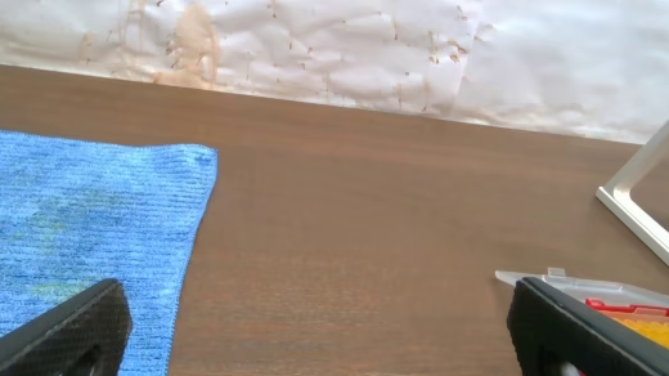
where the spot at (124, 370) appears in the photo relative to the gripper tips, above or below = Below.
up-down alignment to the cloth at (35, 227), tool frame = 0.122 m down.
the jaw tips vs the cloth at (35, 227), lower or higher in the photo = Lower.
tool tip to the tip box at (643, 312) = 0.367 m.
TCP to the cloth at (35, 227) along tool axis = 0.175 m.
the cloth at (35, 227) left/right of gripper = Left.
